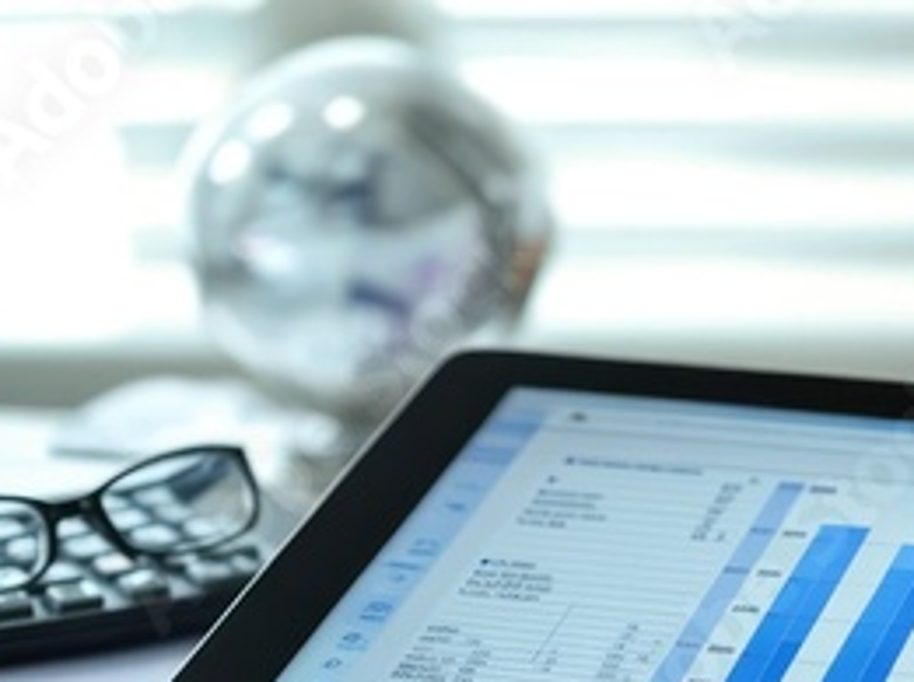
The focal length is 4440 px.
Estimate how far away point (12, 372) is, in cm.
145.1
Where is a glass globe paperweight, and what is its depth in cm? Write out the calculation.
Position in the image: (358, 225)
Edges: (306, 431), (407, 47)
Apparent size = √((407 - 306)² + (431 - 47)²) = 397 px
True size ≈ 10.6 cm
Depth = focal length × true size / apparent size = 4440 × 10.6 / 397 = 118.5 cm
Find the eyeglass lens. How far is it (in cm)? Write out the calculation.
Position in the image: (180, 501)
Edges: (103, 512), (253, 491)
Apparent size = √((253 - 103)² + (512 - 491)²) = 151 px
True size ≈ 3.6 cm
Depth = focal length × true size / apparent size = 4440 × 3.6 / 151 = 105.9 cm
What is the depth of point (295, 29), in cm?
142.7
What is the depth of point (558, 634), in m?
0.898
